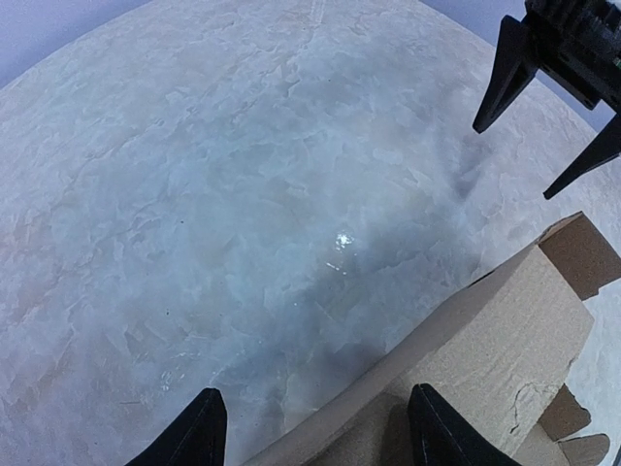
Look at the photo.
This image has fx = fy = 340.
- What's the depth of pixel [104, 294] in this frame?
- 0.185 m.
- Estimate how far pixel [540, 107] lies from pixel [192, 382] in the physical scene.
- 0.456 m.
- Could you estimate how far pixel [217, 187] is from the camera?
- 0.228 m.
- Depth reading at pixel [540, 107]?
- 0.339 m.
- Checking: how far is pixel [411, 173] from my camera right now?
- 0.256 m.
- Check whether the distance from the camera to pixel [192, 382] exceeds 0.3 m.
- No.
